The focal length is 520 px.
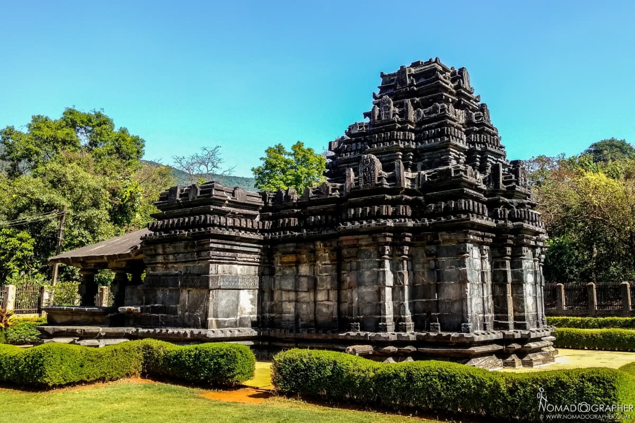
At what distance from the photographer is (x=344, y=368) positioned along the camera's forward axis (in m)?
8.86

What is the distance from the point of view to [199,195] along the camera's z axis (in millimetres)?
13453

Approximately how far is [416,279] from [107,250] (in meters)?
10.0

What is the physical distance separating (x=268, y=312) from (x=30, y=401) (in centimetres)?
588

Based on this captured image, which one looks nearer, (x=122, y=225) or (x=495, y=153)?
(x=495, y=153)

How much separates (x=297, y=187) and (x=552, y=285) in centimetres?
1806

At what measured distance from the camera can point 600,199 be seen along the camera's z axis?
102 feet

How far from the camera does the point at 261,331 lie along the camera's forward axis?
13281mm

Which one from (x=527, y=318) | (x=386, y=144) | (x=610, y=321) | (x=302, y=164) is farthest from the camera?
(x=302, y=164)

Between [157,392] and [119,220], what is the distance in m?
27.5

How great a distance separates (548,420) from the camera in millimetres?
6941

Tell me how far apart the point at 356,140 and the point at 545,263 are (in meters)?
22.5

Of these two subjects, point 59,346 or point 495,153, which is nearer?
point 59,346

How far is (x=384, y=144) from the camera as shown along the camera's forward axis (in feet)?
49.5

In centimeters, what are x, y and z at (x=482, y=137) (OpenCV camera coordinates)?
(495, -220, 1548)

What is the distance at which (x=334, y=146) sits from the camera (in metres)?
18.5

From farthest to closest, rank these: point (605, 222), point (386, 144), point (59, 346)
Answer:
point (605, 222) → point (386, 144) → point (59, 346)

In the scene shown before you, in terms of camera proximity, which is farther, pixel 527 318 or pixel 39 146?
pixel 39 146

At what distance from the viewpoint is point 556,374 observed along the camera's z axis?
7.23 m

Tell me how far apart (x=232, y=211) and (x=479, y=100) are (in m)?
9.29

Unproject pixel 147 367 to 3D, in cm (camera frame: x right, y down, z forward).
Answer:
(-374, 343, 1141)

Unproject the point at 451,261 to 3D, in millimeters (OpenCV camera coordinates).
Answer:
(2924, 1100, 11328)

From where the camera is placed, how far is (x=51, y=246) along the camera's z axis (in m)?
31.1
